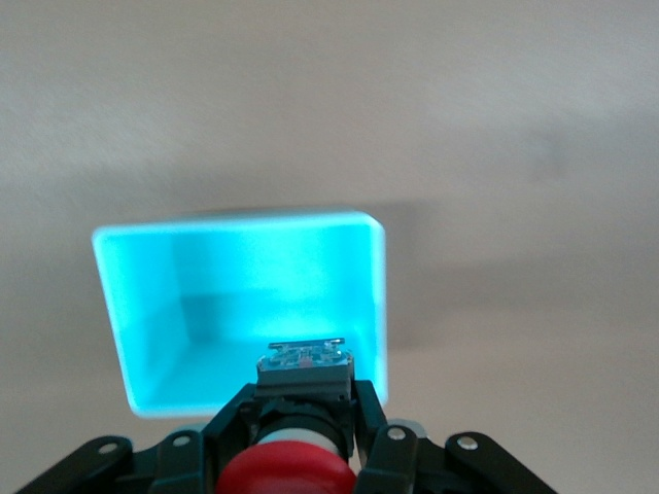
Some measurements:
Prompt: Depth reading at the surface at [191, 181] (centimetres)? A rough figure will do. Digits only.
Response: 26

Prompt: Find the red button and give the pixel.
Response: [287, 469]

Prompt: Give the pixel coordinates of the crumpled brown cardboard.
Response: Not in the image

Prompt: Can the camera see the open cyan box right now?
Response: Yep

